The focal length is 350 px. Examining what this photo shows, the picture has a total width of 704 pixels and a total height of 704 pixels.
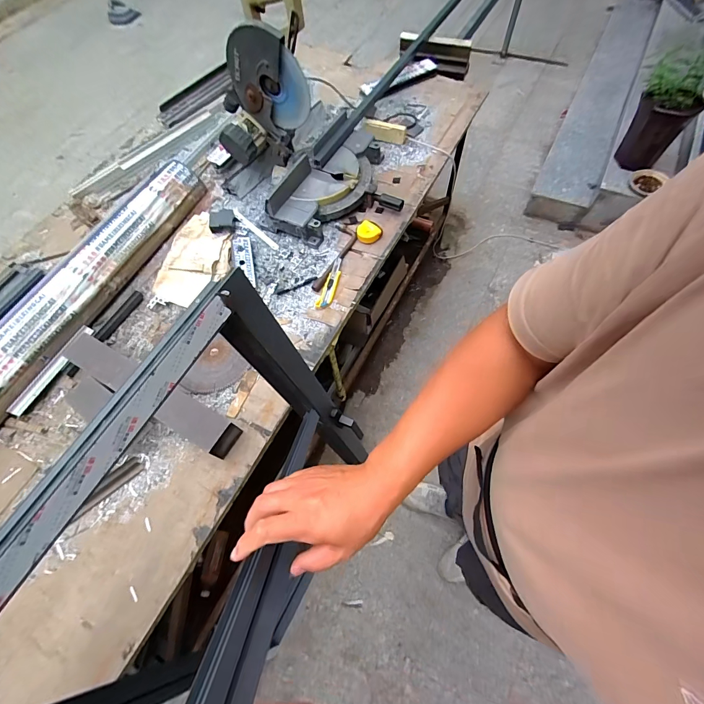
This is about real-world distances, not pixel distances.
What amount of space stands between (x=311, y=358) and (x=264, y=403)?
16.5cm

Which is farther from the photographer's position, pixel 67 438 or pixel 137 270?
pixel 137 270

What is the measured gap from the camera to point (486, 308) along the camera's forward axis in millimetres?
1831

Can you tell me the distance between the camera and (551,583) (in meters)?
0.307

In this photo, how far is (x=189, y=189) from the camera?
1225 millimetres

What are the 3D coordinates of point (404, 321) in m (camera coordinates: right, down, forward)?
(0.266, -0.154, 1.779)

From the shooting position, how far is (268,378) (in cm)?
75.6

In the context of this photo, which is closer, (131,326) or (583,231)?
(131,326)

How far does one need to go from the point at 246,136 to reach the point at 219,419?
88.5cm

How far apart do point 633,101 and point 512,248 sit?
1.081 m

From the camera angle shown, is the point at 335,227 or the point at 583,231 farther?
the point at 583,231

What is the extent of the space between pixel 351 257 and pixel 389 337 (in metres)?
0.702

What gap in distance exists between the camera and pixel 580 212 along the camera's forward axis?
1959 millimetres

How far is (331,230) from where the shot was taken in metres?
1.149

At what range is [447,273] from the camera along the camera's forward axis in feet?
6.266

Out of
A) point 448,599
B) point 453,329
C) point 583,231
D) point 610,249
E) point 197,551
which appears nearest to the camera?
point 610,249

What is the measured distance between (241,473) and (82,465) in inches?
17.16

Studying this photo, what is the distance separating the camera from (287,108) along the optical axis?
3.463 feet

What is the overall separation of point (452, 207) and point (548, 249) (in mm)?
597

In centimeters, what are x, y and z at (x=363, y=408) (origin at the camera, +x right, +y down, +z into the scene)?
(5.3, 25.0, 158.2)

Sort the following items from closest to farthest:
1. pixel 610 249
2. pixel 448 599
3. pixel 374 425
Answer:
pixel 610 249 < pixel 448 599 < pixel 374 425

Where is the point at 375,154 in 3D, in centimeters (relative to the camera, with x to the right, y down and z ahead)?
(8.5, -71.4, 127.1)

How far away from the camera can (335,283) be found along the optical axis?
3.417 ft
